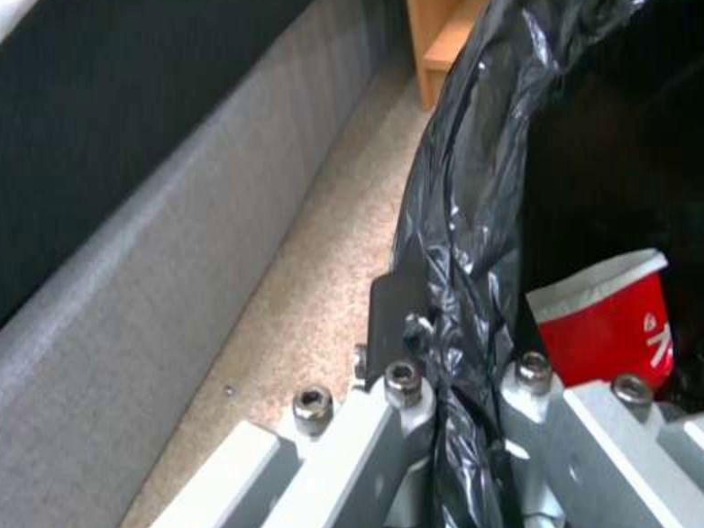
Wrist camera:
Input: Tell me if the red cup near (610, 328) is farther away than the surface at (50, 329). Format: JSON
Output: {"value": false}
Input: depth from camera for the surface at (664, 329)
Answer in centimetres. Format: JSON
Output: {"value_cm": 24}
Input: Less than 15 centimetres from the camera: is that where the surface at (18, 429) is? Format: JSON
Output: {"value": false}
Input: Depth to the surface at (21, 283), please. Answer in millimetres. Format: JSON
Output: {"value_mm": 359}
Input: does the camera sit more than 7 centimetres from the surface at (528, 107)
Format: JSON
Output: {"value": true}
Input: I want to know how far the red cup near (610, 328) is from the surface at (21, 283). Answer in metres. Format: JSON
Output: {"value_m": 0.42}
